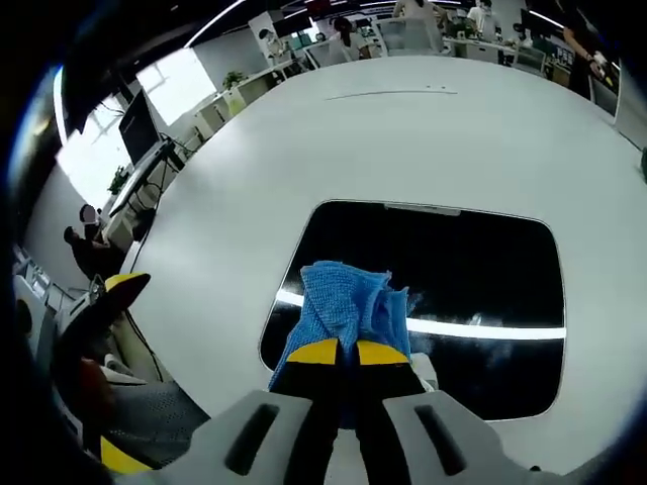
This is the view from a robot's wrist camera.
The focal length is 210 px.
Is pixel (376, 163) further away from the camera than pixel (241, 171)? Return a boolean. False
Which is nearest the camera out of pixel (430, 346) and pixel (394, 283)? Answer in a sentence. Of pixel (430, 346) and pixel (394, 283), the one in front from the camera's view is pixel (430, 346).
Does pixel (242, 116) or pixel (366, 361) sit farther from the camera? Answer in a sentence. In terms of distance to the camera, between pixel (242, 116) and pixel (366, 361) the larger belongs to pixel (242, 116).
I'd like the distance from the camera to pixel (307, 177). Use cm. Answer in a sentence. The distance from the camera to pixel (307, 177) comes out to 25.4 centimetres.
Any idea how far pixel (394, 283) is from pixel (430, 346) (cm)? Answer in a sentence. Pixel (394, 283) and pixel (430, 346) sit about 5.1 centimetres from each other.
